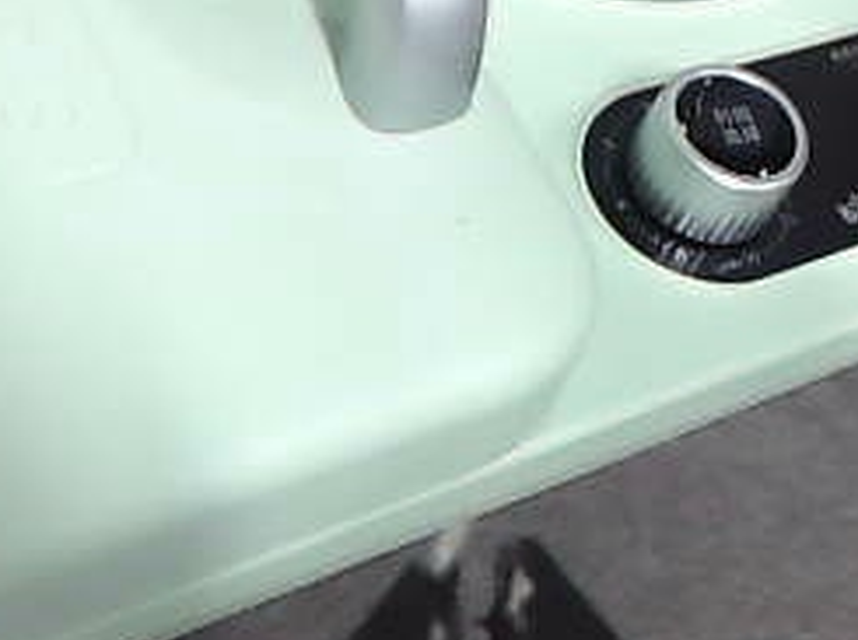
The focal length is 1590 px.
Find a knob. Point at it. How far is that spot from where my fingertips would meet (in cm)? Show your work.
Where the fingertips would meet: pixel (481, 536), depth ~ 13.3 cm
Knob: pixel (716, 159), depth ~ 32.1 cm
Ahead = object depth - fingertip depth = 32.1 - 13.3 = 18.8 cm
Right of the fingertips ~ 4.7 cm
Down from the fingertips ~ -3.8 cm
Total distance = sqrt(ahead**2 + right**2 + down**2) = sqrt(18.8**2 + 4.7**2 + (-3.8)**2) = 19.7 cm
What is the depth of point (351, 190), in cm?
27.2
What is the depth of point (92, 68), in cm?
27.1
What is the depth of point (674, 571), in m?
0.35
